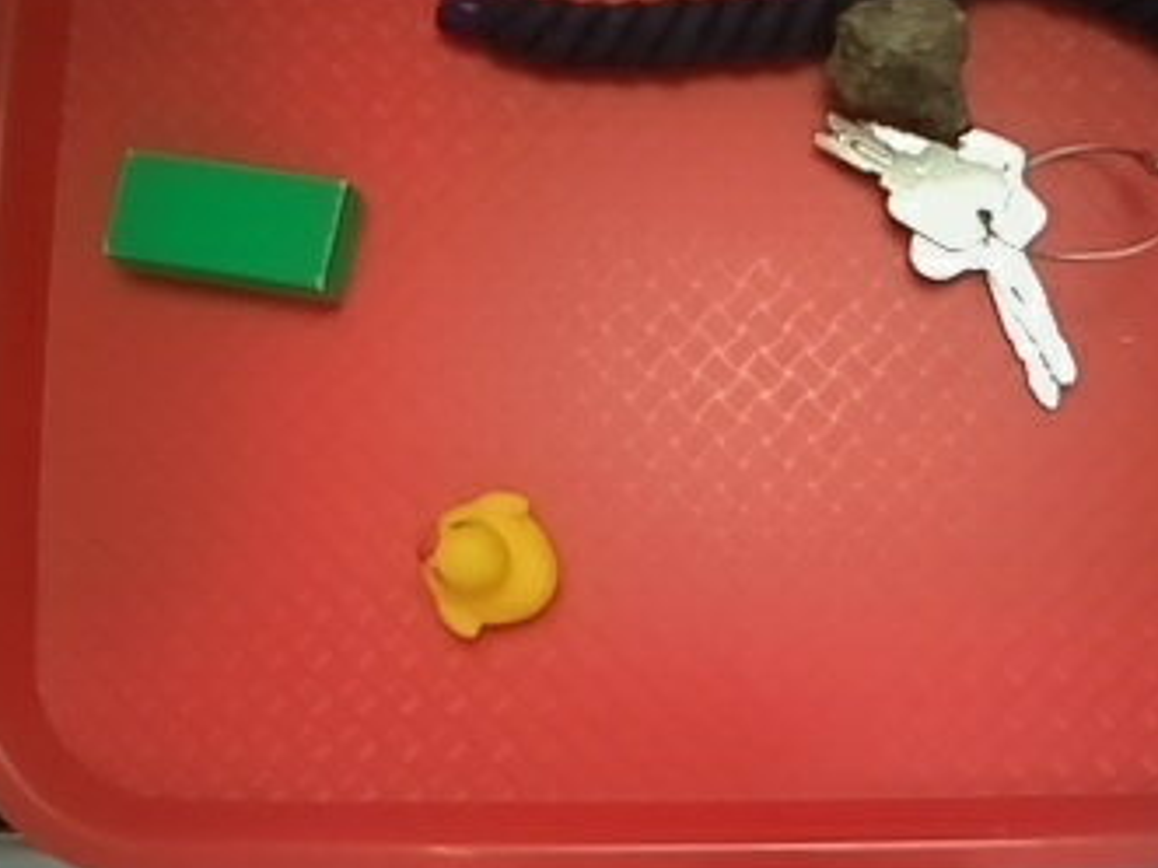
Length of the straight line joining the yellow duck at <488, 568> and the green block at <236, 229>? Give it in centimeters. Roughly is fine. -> 11 cm
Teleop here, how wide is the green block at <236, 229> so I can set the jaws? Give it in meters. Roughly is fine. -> 0.03 m
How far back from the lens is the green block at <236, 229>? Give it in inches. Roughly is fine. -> 11 in
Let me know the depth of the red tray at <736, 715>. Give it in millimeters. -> 286 mm
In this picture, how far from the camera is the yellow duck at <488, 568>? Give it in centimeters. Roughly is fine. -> 26 cm
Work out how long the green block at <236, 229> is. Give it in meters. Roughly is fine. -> 0.06 m
